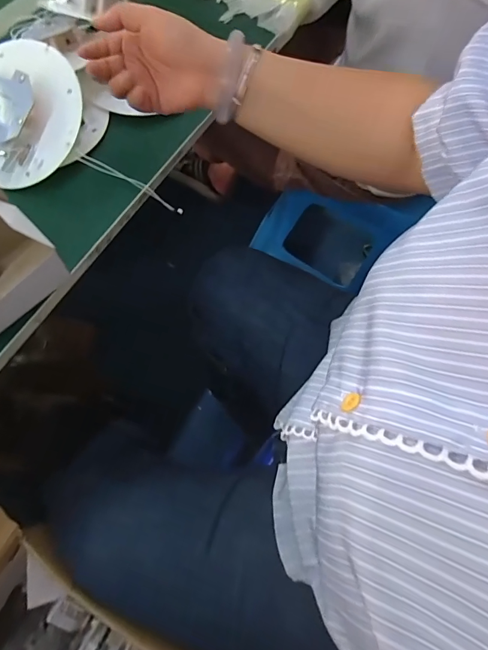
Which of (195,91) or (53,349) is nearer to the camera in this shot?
(195,91)

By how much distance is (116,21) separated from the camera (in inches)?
11.18

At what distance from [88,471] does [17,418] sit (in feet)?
1.162

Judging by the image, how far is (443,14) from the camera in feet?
1.450

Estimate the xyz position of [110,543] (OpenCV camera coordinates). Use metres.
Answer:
(-0.136, 0.213, 0.414)

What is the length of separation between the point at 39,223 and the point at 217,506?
0.357 meters

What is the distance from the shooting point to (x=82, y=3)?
387 mm

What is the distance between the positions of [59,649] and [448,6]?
878 mm

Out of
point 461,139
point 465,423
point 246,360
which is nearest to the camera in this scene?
point 465,423

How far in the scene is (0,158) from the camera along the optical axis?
35.4 cm

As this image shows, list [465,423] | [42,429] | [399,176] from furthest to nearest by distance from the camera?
[42,429] → [399,176] → [465,423]

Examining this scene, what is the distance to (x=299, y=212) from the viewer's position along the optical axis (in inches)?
39.42

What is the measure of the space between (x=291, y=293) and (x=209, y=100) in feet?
0.945

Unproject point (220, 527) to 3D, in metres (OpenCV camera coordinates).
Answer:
(-0.029, 0.202, 0.438)

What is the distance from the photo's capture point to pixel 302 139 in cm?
33.4

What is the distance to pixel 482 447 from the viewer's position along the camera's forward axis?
0.616 feet

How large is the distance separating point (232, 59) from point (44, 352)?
2.117 ft

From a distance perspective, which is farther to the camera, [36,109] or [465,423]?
[36,109]

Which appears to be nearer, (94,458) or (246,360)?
(94,458)

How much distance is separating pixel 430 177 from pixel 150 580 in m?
0.437

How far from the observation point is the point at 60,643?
519mm

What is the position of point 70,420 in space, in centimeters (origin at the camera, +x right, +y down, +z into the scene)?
(-34.1, 18.1, 77.3)

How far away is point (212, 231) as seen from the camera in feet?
3.851
